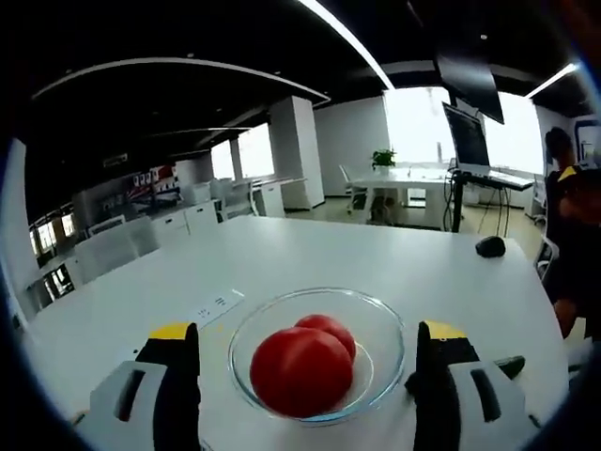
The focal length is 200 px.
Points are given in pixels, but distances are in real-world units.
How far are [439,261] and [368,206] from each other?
1667 mm

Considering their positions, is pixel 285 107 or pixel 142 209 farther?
pixel 142 209

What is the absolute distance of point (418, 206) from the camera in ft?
10.327

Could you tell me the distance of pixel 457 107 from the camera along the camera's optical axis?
0.478m

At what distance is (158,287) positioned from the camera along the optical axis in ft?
1.243

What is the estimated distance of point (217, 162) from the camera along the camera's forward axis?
566.3 cm

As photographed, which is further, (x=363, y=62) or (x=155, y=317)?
(x=363, y=62)

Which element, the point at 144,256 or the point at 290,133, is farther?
the point at 290,133

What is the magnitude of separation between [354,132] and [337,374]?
4698mm

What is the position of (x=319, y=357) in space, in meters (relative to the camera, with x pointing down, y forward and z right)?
(0.078, 0.103, 0.008)

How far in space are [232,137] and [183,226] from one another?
458.5 centimetres

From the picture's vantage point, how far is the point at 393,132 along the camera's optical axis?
358.7cm

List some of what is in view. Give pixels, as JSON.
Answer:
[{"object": "round glass bowl", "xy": [387, 324]}]

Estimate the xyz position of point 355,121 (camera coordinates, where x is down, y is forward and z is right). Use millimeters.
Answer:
(-2438, 3964, 1092)

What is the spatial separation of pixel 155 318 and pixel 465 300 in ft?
1.789

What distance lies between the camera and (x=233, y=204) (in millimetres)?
2420

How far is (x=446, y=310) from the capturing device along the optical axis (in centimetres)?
22.1

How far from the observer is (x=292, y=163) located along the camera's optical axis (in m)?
3.914
